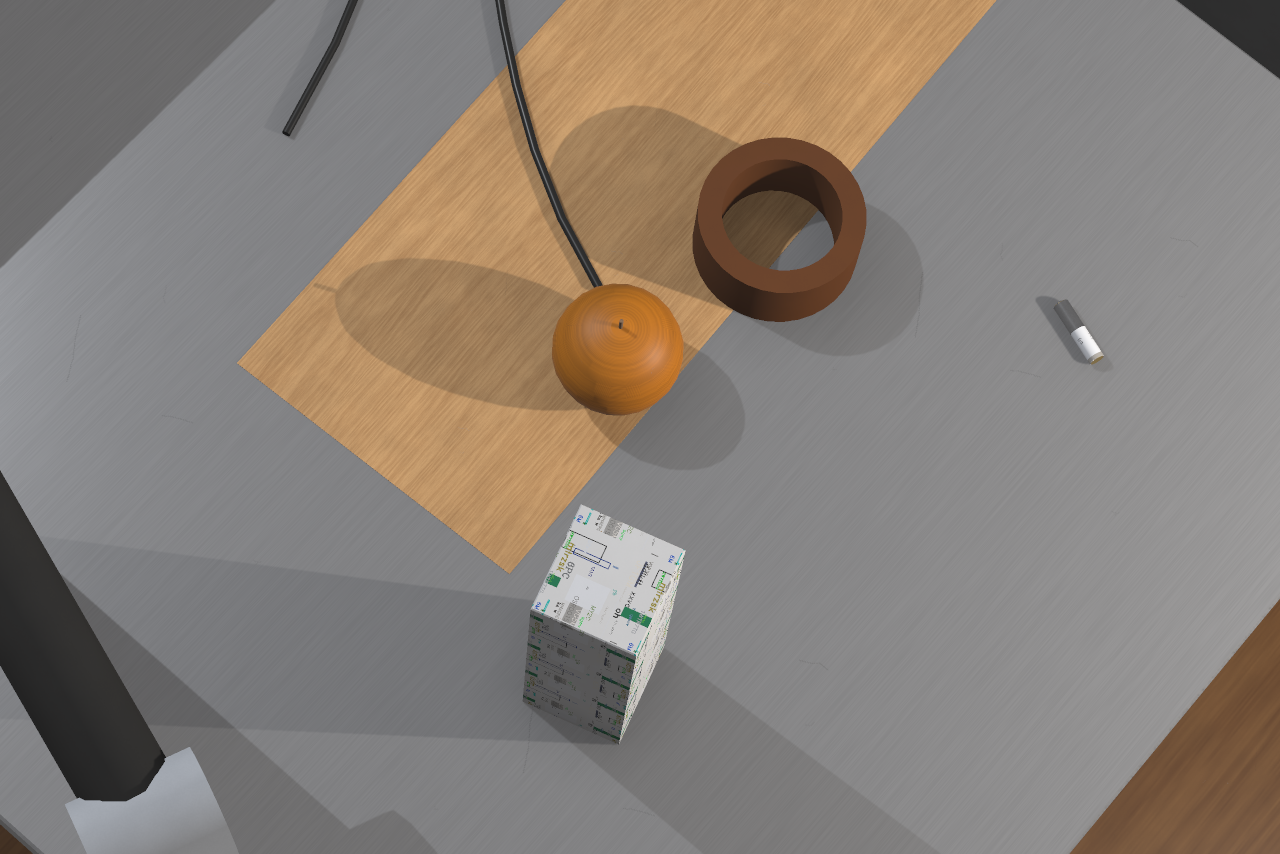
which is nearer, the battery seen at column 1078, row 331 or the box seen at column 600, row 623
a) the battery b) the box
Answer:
b
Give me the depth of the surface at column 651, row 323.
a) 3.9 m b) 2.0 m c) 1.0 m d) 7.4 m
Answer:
b
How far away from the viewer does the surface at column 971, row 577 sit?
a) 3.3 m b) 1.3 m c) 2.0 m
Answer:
c
